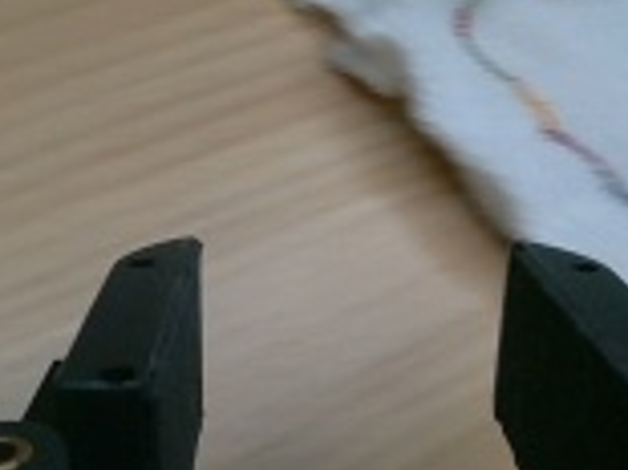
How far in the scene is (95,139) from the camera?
15.6cm

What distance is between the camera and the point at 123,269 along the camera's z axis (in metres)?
0.094

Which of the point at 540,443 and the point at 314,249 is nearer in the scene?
the point at 540,443

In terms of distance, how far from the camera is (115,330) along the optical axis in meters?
0.080

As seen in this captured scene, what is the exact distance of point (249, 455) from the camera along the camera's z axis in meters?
0.128

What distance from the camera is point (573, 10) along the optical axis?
206 millimetres

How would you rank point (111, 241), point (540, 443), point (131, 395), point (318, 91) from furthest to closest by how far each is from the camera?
point (318, 91) → point (111, 241) → point (540, 443) → point (131, 395)

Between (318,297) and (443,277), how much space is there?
24mm

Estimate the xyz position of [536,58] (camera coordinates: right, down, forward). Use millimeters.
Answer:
(48, -38, 194)

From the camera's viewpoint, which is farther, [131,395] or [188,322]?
[188,322]

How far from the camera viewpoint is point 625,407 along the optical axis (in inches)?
2.90

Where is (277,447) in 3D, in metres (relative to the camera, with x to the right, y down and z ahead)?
(-0.006, 0.032, 0.130)

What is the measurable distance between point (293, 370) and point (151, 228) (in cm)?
3.4

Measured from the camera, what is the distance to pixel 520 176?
16.6cm

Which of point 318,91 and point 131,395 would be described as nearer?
point 131,395

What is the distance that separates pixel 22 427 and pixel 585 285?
5.7 cm

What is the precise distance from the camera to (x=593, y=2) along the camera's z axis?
20.9cm

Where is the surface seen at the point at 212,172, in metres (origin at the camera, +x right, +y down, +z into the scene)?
(-0.018, -0.011, 0.158)

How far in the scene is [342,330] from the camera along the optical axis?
0.144 metres

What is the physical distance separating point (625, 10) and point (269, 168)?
102 millimetres

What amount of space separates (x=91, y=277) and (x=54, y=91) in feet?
0.136

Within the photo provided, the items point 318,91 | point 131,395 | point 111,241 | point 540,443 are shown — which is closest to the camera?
point 131,395

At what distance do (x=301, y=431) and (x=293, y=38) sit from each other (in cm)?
8.7
